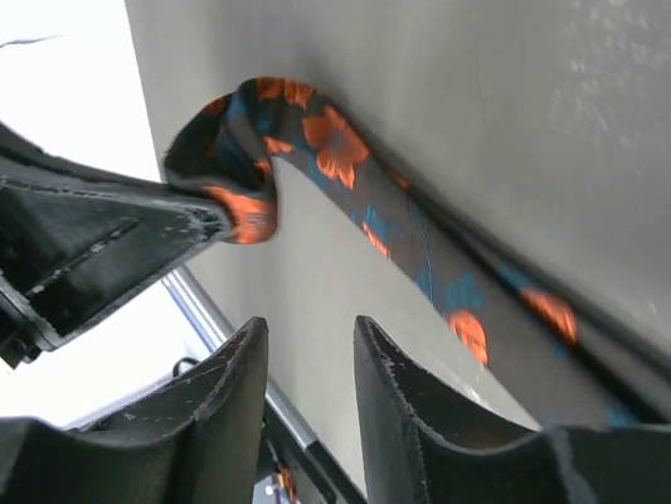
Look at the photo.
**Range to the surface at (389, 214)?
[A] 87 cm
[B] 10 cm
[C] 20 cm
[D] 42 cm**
C

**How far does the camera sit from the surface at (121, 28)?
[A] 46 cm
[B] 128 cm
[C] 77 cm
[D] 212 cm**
A

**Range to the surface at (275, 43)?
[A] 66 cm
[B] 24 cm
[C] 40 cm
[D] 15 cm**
B

